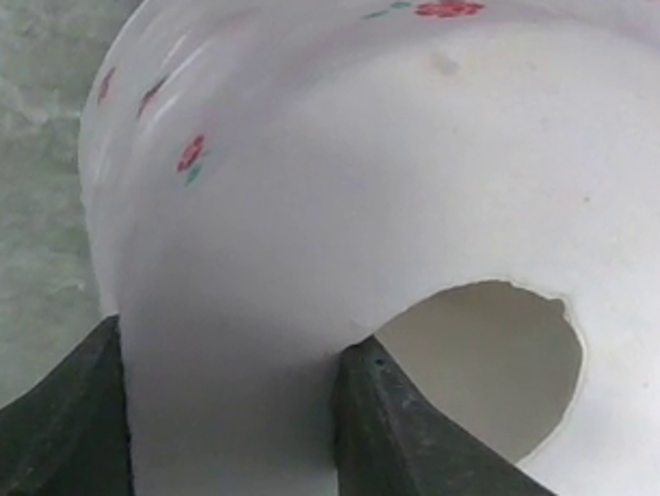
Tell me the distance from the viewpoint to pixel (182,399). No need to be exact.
approx. 129 mm
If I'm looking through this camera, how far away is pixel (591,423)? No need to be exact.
approx. 150 mm
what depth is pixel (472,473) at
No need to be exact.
approx. 87 mm
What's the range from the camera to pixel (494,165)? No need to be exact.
approx. 125 mm
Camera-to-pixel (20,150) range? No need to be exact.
approx. 228 mm
